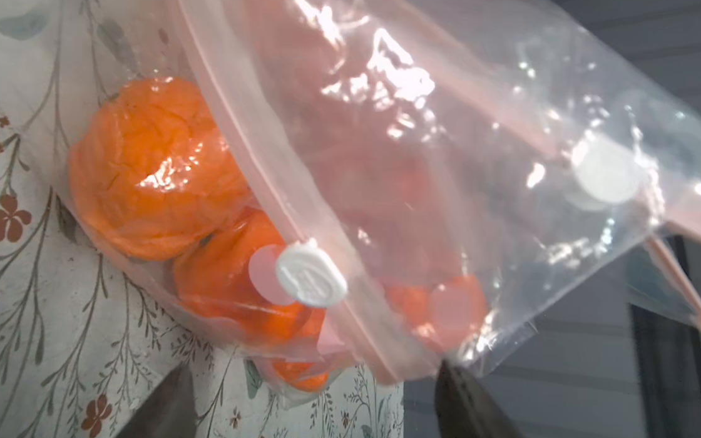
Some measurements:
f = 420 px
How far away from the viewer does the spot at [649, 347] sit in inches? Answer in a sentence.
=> The camera's distance to the spot at [649, 347] comes out to 21.8 in.
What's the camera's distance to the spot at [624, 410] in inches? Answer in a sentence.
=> The estimated depth of the spot at [624, 410] from the camera is 21.9 in.
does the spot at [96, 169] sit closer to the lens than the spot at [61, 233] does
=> Yes.
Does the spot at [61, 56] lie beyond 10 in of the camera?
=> No.
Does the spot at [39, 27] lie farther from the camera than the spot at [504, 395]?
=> No.
